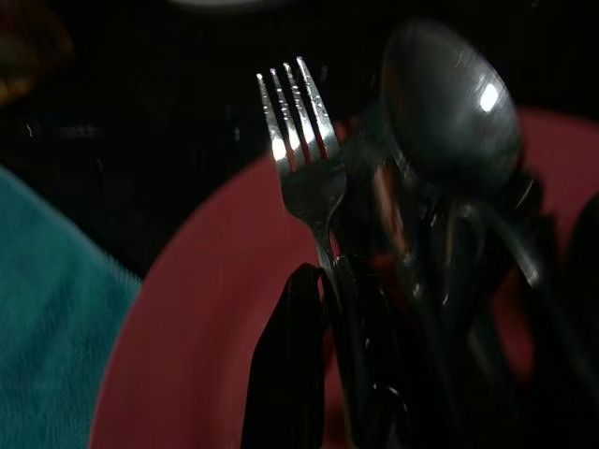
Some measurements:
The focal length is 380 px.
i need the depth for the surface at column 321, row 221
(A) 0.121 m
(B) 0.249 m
A
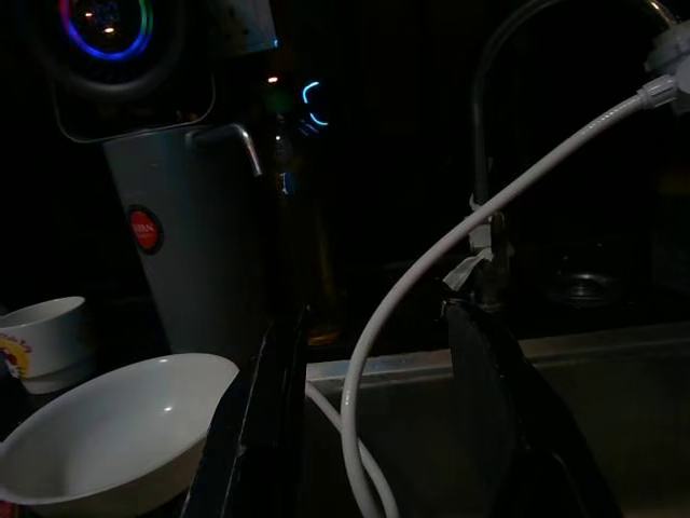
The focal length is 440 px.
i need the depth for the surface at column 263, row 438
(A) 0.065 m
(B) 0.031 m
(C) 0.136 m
A
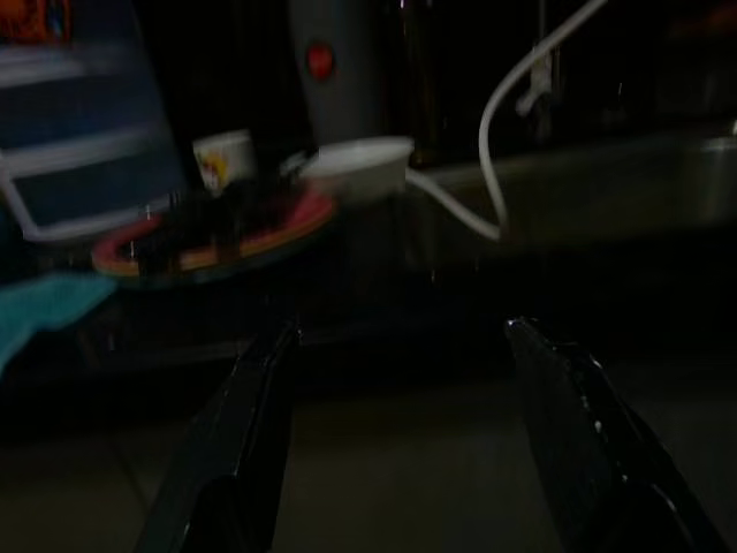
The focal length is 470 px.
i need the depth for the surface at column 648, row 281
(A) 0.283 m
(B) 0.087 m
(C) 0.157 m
A
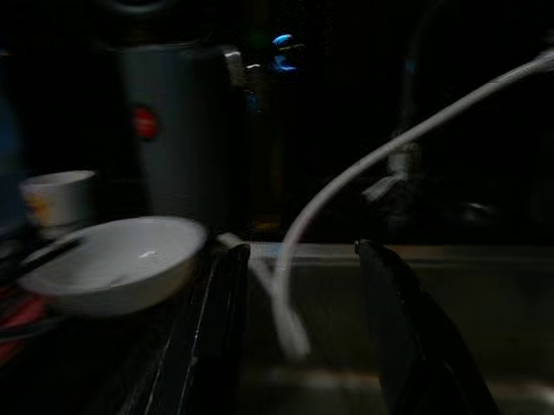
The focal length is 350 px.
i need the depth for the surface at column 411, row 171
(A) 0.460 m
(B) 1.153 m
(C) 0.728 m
A
